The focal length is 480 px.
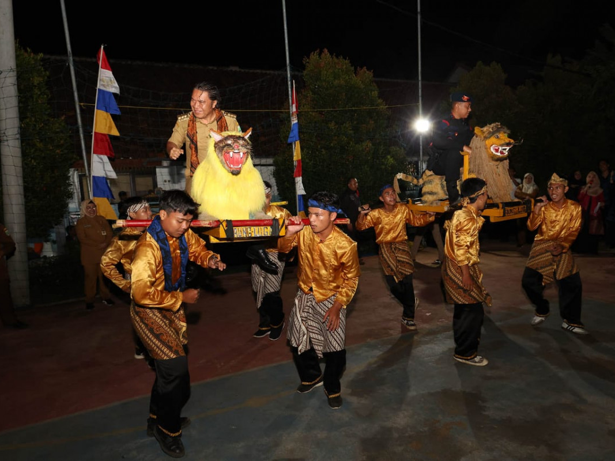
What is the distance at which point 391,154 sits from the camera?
1367 cm

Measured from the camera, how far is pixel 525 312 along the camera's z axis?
6464 mm

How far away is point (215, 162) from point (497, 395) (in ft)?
10.1

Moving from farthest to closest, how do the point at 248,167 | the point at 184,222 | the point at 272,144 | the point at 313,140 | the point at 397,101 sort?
1. the point at 397,101
2. the point at 272,144
3. the point at 313,140
4. the point at 248,167
5. the point at 184,222

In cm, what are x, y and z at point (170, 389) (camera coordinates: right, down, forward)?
(-98, 113, 343)

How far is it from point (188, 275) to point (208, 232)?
0.69 metres

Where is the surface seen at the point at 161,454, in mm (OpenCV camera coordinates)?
(-1059, 1629, 3478)

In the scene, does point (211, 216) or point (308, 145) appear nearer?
point (211, 216)

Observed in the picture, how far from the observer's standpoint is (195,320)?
691cm

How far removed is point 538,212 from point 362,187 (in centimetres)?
684

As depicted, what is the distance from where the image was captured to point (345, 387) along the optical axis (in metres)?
4.45

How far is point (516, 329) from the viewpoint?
5.80 m

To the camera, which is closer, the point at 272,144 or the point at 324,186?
the point at 324,186

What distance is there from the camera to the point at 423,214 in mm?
6129

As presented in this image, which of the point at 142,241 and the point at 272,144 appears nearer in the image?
the point at 142,241

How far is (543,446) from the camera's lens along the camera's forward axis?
11.0ft

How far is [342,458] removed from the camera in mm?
3317

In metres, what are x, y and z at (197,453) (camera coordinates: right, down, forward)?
(-0.80, 1.61, 3.47)

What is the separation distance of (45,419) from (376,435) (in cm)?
283

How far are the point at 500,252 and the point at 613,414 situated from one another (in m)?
7.73

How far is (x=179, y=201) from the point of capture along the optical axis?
131 inches

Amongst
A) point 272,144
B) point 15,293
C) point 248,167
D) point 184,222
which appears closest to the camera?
point 184,222

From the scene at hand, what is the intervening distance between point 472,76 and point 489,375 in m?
18.3
